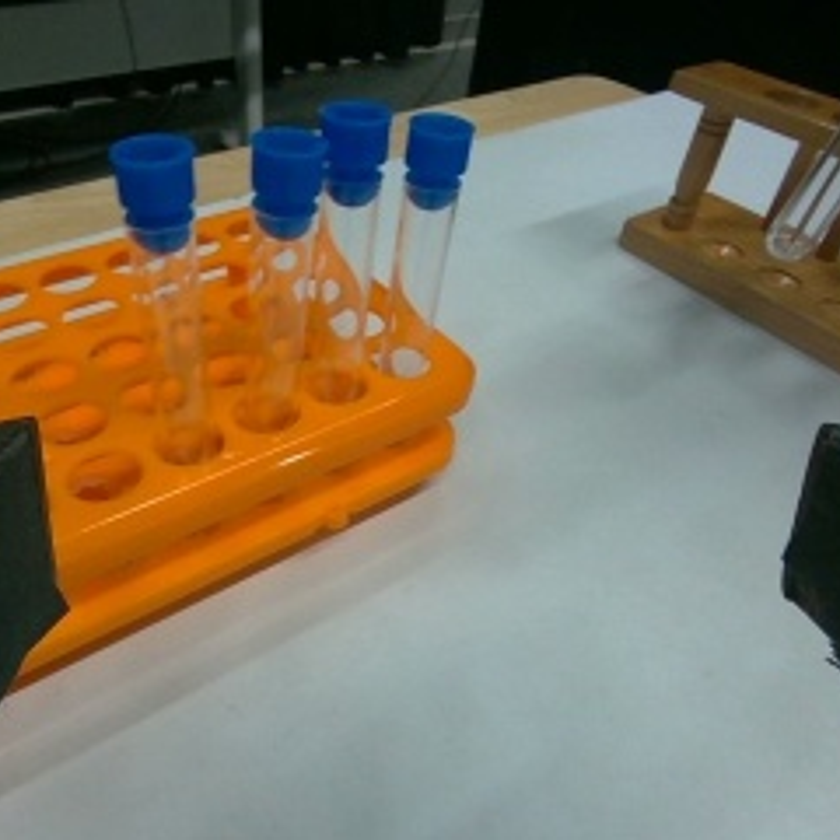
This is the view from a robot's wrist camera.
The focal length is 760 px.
If you flipped this picture across its vertical axis, on which side of the blue-capped test tube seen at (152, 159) would the blue cap seen at (288, 148) be: left or right?
Answer: Left.
A gripper sweeps horizontally across the image from the right edge to the left edge. Which does it pass first, the blue cap seen at (288, 148) or the blue-capped test tube?
Answer: The blue cap.
